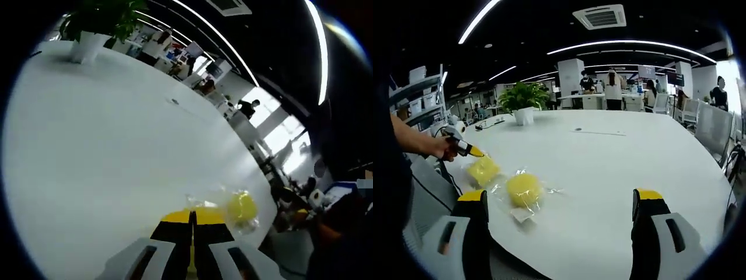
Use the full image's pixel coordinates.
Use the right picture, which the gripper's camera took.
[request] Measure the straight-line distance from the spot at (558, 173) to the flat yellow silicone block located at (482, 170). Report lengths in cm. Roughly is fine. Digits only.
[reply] 23
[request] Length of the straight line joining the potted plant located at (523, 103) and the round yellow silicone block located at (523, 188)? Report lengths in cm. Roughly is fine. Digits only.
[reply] 71
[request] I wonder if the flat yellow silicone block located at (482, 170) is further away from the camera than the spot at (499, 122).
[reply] No
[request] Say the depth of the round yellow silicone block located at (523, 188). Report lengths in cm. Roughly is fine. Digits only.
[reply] 23
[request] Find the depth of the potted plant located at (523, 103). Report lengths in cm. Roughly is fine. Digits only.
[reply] 82
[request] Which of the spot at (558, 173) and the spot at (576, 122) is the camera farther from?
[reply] spot at (576, 122)
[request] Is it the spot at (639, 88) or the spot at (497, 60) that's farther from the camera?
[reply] spot at (639, 88)
